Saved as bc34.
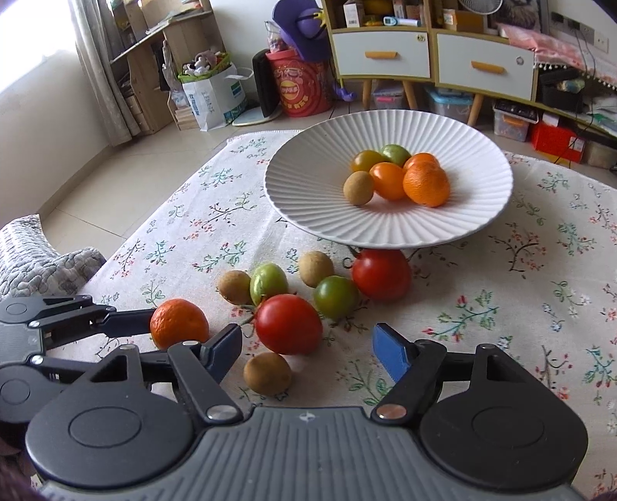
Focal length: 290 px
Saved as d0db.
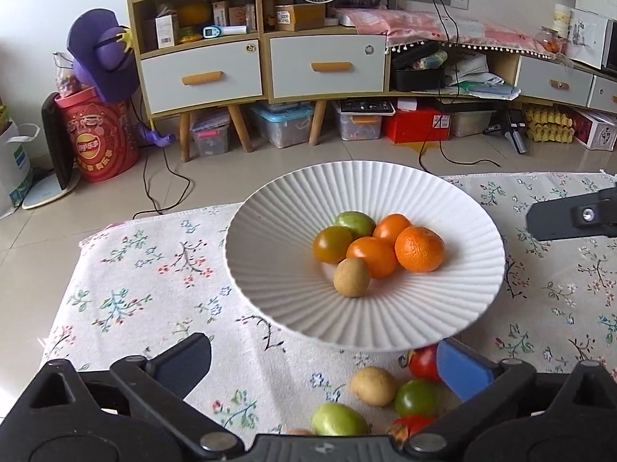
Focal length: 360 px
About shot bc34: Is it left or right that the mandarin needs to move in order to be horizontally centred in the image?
Right.
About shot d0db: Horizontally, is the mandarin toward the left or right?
Right.
